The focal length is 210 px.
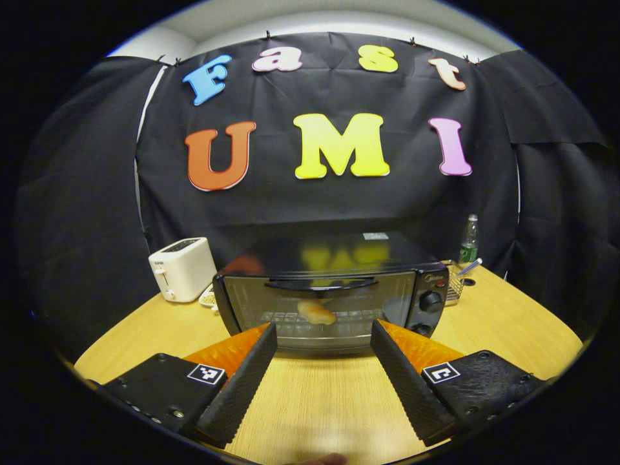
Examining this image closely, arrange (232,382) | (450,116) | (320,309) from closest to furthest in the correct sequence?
1. (232,382)
2. (320,309)
3. (450,116)

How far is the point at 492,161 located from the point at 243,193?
1.017m

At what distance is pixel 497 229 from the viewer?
60.4cm

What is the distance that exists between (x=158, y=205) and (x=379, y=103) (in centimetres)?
96.8

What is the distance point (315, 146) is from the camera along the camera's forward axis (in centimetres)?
62.9

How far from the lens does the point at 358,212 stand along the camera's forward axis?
644mm

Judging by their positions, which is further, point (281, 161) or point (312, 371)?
point (281, 161)

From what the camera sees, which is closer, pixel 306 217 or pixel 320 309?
pixel 320 309

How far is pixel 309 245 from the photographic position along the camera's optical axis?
14.04 inches

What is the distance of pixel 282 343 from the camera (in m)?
0.266

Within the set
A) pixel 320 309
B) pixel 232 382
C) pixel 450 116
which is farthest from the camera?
pixel 450 116

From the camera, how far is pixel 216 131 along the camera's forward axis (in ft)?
2.057

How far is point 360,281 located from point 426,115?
775 mm

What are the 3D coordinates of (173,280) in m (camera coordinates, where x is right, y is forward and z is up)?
(-0.347, 0.424, -0.133)

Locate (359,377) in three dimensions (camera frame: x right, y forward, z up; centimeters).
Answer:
(6.7, 22.3, -23.9)

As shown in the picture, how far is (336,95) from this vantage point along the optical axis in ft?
1.962

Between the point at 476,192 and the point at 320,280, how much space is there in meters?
0.781

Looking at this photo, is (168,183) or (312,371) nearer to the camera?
(312,371)

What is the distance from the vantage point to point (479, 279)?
420mm

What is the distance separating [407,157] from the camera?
59.9 cm

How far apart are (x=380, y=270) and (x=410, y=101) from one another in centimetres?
78.0

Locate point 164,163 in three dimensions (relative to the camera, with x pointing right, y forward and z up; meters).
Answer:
(-0.592, 0.634, 0.315)

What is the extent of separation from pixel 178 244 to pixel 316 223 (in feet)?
1.466
